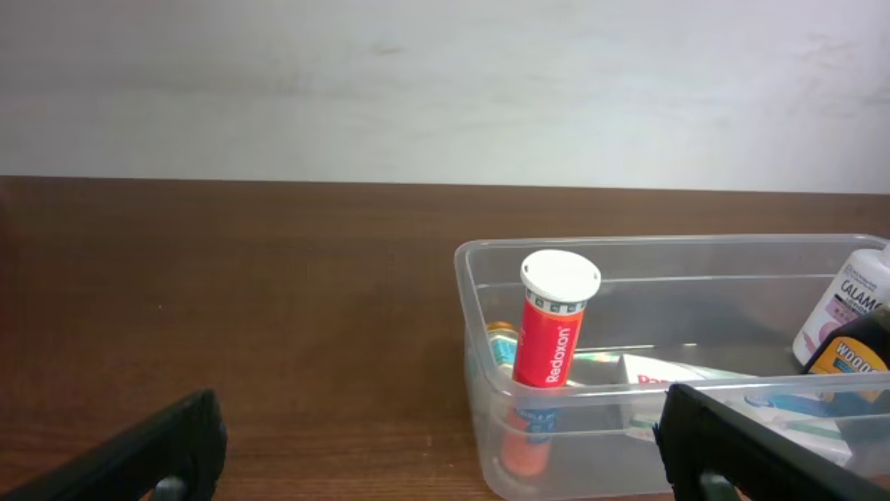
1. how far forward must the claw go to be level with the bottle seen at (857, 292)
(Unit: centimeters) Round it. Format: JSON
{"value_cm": 19}
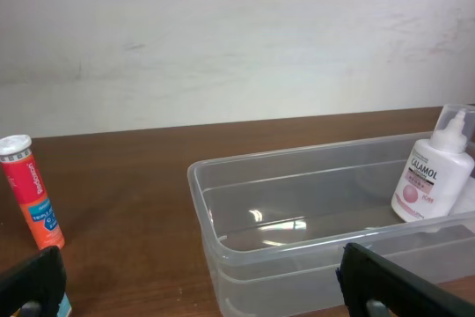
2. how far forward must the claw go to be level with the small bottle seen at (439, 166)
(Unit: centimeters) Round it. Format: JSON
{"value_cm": 20}
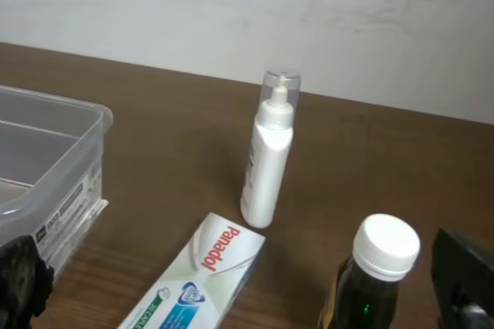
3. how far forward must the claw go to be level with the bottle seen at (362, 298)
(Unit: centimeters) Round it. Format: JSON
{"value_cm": 7}
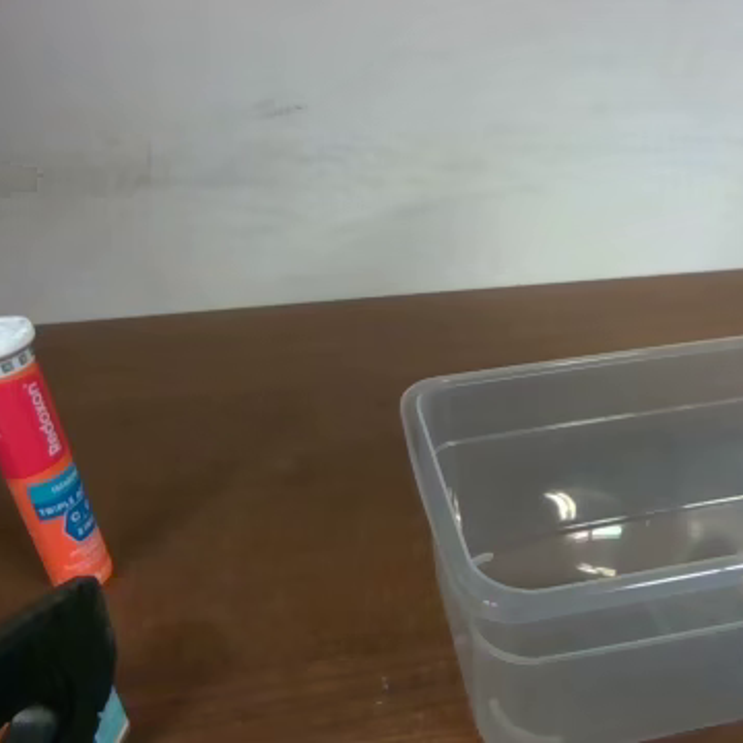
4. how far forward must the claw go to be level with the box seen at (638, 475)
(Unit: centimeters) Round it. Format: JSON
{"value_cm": 22}
